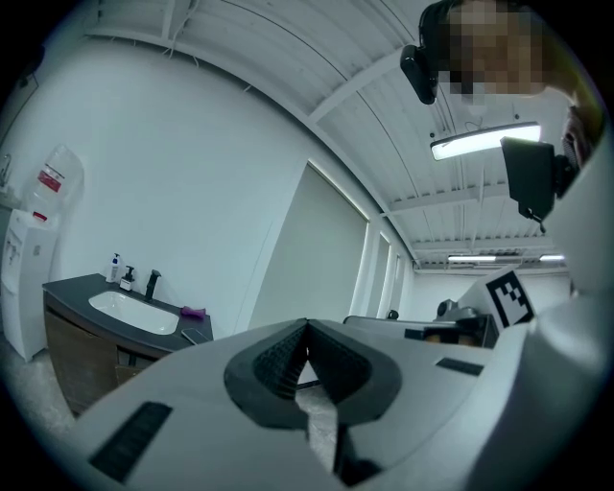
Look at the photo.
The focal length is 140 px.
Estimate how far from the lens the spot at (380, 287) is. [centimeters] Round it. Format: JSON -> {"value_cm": 269}
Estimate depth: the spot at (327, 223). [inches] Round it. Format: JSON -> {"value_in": 72}
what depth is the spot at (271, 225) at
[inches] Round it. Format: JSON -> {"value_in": 46}
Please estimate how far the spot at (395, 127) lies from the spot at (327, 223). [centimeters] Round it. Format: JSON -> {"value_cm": 142}
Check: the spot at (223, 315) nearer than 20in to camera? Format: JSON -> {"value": false}
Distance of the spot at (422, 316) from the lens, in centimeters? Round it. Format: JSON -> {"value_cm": 343}
